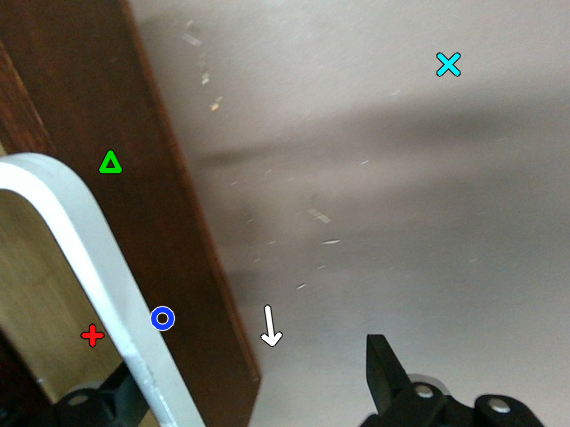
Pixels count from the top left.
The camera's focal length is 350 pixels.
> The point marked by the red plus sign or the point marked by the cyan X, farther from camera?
The point marked by the cyan X
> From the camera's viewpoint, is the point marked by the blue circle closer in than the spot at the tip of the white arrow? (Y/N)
Y
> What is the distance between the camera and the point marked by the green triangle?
18.3 centimetres
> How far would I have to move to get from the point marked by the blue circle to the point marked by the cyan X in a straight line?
22.3 centimetres
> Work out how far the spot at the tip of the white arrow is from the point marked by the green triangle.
21.0 centimetres
